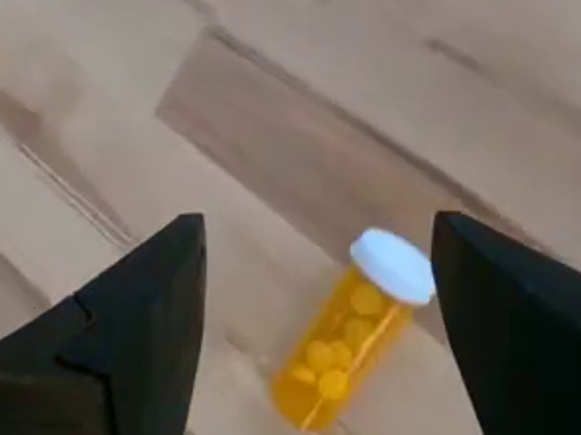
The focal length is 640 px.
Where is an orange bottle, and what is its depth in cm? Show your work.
Location: (339, 331)
Endpoints: (283, 416), (412, 244)
Apparent size = sqrt((412 - 283)**2 + (416 - 244)**2) = 215 px
True size ~ 6.9 cm
Depth = focal length * true size / apparent size = 640 * 6.9 / 215 = 20.5 cm
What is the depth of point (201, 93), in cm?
22.0
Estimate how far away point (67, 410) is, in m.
0.05
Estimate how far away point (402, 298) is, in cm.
18.5
